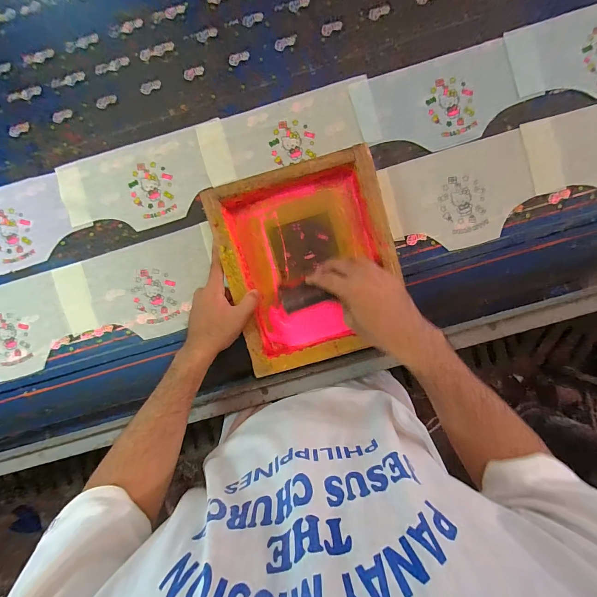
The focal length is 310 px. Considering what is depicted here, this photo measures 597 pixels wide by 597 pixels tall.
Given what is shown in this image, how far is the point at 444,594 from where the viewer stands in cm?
17.2

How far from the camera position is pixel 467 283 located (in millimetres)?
499

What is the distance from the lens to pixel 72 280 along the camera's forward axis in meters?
0.506

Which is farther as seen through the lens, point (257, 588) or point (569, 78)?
point (569, 78)

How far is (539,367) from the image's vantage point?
1.451 meters

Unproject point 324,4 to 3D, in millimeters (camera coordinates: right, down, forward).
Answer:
(41, -467, 492)

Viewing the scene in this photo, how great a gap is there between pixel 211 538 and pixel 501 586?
19.1cm

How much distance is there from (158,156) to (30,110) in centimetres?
23.4

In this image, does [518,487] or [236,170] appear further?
[236,170]

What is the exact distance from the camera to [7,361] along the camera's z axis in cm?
51.3

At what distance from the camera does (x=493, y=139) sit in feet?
1.580

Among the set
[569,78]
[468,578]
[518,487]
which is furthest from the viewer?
[569,78]

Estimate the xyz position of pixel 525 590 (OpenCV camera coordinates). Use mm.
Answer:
(131, 169, 179)

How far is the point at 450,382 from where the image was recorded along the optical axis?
0.333 meters

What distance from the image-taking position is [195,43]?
1.647ft

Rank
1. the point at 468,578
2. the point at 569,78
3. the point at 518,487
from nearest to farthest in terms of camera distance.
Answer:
the point at 468,578 → the point at 518,487 → the point at 569,78

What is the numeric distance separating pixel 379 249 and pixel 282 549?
362mm

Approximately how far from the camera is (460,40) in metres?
0.487

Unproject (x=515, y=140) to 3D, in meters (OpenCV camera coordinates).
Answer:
(0.341, -0.248, 0.486)

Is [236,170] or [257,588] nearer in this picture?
[257,588]

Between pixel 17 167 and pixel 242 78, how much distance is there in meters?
0.403

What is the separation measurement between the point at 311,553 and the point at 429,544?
7.7 centimetres

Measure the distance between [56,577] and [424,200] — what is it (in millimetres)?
601
